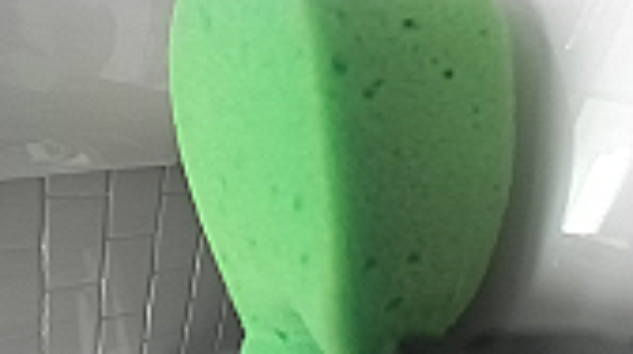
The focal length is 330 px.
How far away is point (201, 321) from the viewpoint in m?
0.74

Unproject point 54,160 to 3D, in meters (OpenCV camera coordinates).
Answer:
(-0.249, -0.020, 0.322)

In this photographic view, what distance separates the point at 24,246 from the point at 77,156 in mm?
266

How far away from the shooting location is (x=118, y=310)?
2.004 ft

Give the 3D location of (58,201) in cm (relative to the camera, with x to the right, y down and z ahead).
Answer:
(-36.9, 3.2, 48.5)

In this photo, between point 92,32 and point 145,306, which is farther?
point 145,306

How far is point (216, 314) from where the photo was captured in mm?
759

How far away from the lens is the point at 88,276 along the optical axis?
55.4cm

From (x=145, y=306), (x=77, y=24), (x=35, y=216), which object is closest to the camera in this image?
(x=77, y=24)

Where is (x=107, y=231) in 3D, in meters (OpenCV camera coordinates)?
(-0.332, 0.086, 0.544)

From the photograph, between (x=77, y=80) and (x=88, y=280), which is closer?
(x=77, y=80)

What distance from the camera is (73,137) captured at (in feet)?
1.03

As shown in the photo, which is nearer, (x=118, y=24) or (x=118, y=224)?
(x=118, y=24)

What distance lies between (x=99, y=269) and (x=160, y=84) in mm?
403

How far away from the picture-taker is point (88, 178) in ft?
1.63

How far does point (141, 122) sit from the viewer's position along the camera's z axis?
0.34 meters

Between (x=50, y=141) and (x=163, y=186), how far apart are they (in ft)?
0.89

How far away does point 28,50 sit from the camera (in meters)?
0.26

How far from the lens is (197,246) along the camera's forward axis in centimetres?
66.2

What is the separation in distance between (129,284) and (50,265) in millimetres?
133

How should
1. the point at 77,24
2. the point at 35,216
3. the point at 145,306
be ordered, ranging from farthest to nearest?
the point at 145,306
the point at 35,216
the point at 77,24

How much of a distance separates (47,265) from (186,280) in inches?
9.50

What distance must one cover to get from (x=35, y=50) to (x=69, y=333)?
1.705 feet
